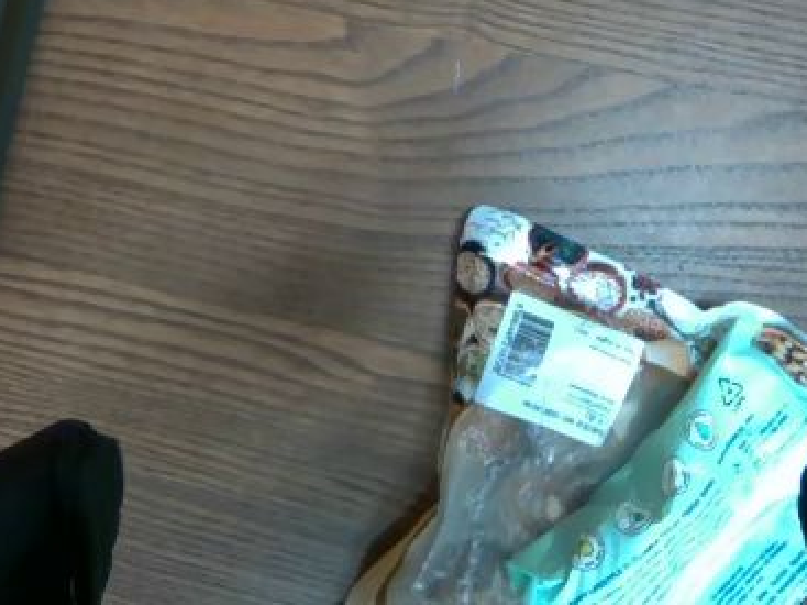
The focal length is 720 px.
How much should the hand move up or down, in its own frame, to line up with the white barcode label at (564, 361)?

Down 7.9 cm.

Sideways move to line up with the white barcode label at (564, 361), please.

Right 3.8 cm.

